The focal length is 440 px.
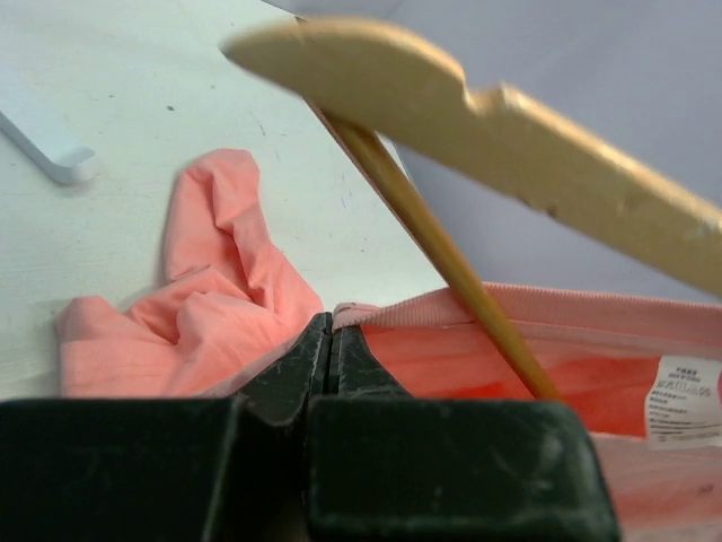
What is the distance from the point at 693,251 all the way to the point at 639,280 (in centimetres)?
58.0

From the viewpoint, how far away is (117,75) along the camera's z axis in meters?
0.41

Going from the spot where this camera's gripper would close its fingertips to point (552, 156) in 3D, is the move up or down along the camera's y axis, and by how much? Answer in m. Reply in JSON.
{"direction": "up", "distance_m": 0.044}

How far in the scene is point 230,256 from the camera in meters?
0.40

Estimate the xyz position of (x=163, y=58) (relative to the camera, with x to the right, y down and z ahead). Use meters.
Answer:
(-0.199, -0.228, 0.461)

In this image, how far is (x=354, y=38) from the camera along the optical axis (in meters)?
0.09

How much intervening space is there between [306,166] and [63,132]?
0.906ft

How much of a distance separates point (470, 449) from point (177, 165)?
1.451 feet

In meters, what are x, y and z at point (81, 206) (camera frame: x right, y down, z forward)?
(-0.211, -0.054, 0.343)

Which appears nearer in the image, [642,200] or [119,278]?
[642,200]

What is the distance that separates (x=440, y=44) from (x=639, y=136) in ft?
1.13

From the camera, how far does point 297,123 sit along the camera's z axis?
576 millimetres

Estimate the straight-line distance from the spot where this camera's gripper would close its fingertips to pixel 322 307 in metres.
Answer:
0.29

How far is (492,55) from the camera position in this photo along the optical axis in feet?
2.26

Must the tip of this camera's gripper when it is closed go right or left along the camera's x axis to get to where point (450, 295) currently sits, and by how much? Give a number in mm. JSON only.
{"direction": "right", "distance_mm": 36}

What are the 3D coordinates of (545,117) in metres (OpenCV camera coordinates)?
(0.042, -0.034, 0.095)

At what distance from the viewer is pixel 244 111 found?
51.6 cm

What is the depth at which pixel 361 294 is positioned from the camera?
529 mm

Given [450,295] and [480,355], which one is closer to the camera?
[450,295]

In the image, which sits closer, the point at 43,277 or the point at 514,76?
the point at 43,277

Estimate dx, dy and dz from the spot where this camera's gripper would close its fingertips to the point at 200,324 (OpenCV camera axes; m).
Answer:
(-0.107, 0.020, 0.177)

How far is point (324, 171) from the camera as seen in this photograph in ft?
1.89

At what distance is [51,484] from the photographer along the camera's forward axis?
31 mm

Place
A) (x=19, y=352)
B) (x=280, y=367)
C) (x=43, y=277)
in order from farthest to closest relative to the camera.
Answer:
1. (x=43, y=277)
2. (x=19, y=352)
3. (x=280, y=367)

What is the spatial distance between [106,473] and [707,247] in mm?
144

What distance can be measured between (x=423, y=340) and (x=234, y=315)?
22.7cm

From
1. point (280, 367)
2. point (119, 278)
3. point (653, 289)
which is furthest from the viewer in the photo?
point (653, 289)
